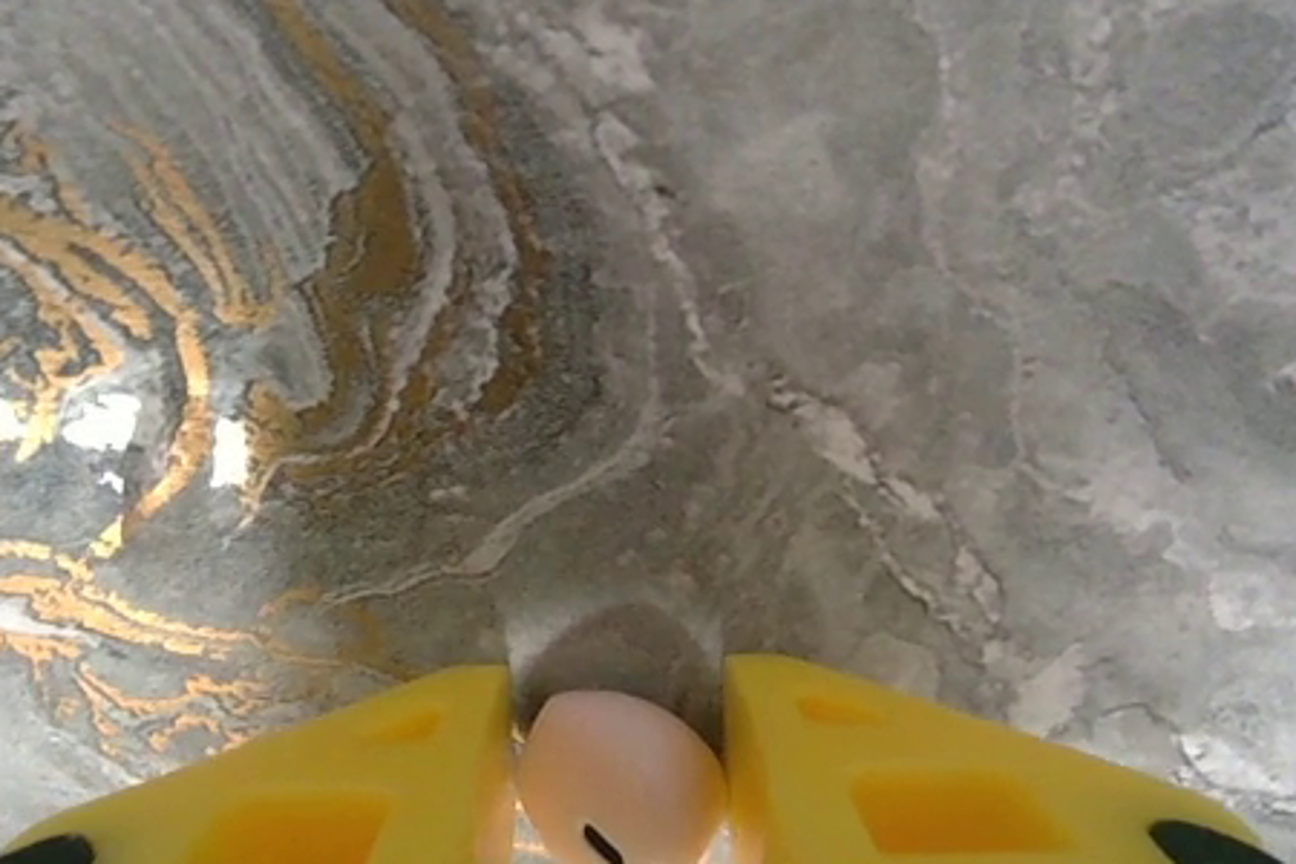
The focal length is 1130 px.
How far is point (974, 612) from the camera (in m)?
0.091
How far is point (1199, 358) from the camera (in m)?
0.083
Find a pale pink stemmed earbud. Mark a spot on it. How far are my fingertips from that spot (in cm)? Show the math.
Where the fingertips would meet: pixel (618, 709), depth ≈ 9.3 cm
Pale pink stemmed earbud: pixel (620, 799), depth ≈ 8.6 cm
Ahead = object depth - fingertip depth = 8.6 - 9.3 = -0.7 cm
Right of the fingertips ≈ 0.0 cm
Down from the fingertips ≈ 0.4 cm
Total distance = sqrt(ahead^2 + right^2 + down^2) = sqrt((-0.7)^2 + 0.0^2 + 0.4^2) = 0.8 cm
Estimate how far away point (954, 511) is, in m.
0.087
